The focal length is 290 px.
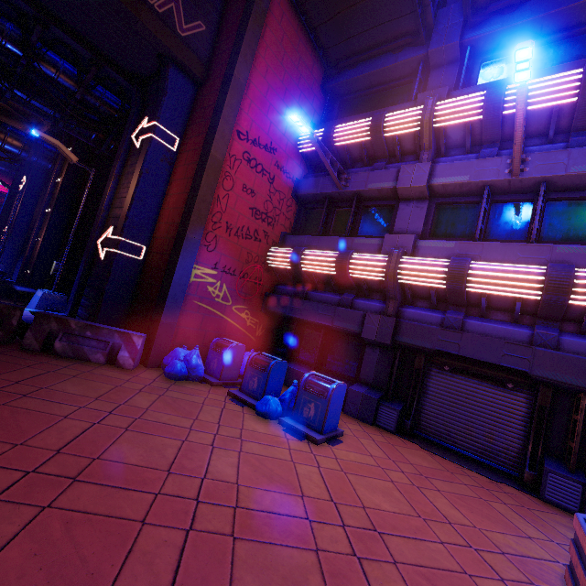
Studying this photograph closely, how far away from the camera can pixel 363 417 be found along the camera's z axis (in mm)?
8086

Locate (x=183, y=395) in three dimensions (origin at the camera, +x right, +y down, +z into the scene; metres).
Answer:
(-2.45, 2.29, 6.56)

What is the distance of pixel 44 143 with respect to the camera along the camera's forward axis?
56.4ft

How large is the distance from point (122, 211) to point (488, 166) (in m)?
10.7

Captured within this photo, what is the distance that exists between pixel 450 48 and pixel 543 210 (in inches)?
236

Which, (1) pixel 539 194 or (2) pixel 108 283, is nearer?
(1) pixel 539 194

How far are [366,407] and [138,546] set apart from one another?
654 cm

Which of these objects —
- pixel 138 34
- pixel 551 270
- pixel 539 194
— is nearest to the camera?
pixel 551 270

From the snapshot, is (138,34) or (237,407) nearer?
(237,407)

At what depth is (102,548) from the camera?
2.46 m

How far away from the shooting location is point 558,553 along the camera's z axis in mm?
4137

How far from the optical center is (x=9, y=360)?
235 inches

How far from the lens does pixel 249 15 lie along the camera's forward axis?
8812 mm

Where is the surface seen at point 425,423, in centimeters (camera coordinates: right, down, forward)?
(353, 348, 782)

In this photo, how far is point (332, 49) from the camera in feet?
36.8

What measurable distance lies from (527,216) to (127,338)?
10791 mm

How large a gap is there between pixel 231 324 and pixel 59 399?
5617 millimetres

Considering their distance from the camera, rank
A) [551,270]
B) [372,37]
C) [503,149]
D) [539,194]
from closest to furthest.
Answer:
1. [551,270]
2. [539,194]
3. [503,149]
4. [372,37]

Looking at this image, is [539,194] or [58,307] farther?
[58,307]

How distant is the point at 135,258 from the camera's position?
9422mm

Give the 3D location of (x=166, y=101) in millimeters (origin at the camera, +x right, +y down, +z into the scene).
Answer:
(-4081, -6173, 9430)

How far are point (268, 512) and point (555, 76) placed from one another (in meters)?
10.5

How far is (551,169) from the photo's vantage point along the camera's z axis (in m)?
6.95
